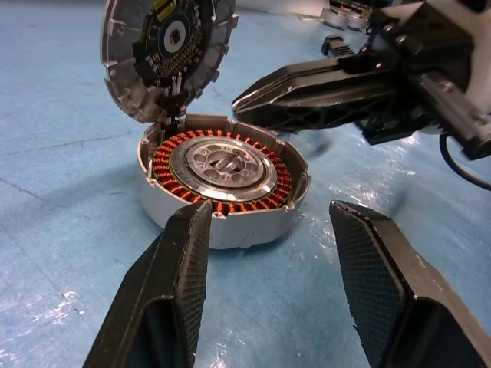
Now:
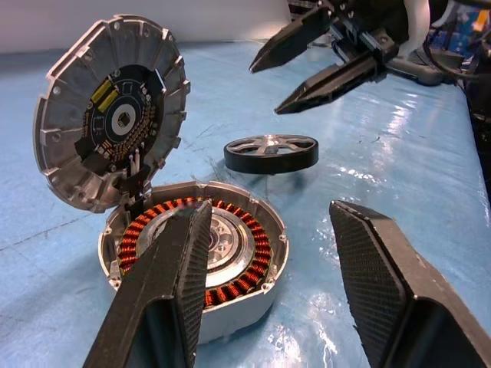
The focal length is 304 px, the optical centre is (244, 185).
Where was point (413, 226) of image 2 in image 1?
[424, 199]
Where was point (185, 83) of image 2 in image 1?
[233, 16]
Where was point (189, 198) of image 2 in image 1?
[219, 131]
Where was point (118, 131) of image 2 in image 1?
[168, 47]
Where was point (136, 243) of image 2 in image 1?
[169, 157]
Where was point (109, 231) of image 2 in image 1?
[146, 141]
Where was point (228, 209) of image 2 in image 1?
[255, 146]
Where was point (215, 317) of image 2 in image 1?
[237, 223]
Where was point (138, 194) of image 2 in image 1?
[174, 117]
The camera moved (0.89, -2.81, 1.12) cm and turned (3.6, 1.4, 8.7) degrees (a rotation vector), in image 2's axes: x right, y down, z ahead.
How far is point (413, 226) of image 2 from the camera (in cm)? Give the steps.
Same point in image 1: (424, 199)
Lens distortion: small
Corrected for the turn = (424, 199) rotated by (-3.6, -1.4, -8.7) degrees = (416, 191)
Shift in y = 191 - 226 = -35 px
Pixels from centre = 191 - 185 = 6 px
Depth = (focal length * move down - pixels from centre * move ahead) / shift = (304 * (-2.81) - 6 * 1.12) / (-35) = (-854.24 - 6.72) / (-35) = -860.96 / (-35) = 24.6 cm
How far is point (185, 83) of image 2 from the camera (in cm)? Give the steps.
Same point in image 1: (233, 16)
Lens distortion: small
Corrected for the turn = (233, 16) rotated by (-3.6, -1.4, -8.7) degrees = (203, 44)
Shift in y = 44 - 83 = -39 px
Pixels from centre = 44 - 185 = -141 px
Depth = (focal length * move down - pixels from centre * move ahead) / shift = (304 * (-2.81) - (-141) * 1.12) / (-39) = (-854.24 - (-157.92)) / (-39) = -696.32 / (-39) = 17.9 cm
